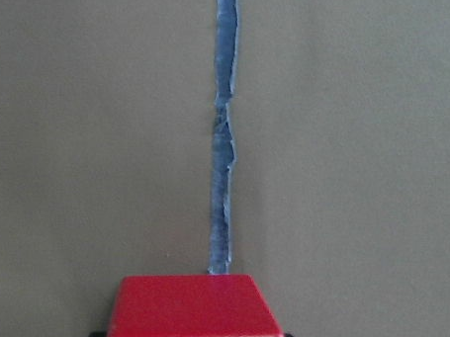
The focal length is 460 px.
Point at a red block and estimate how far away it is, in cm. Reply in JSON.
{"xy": [211, 309], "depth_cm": 14.3}
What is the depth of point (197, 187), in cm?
18.2
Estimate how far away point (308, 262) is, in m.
0.180
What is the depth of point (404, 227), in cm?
17.9
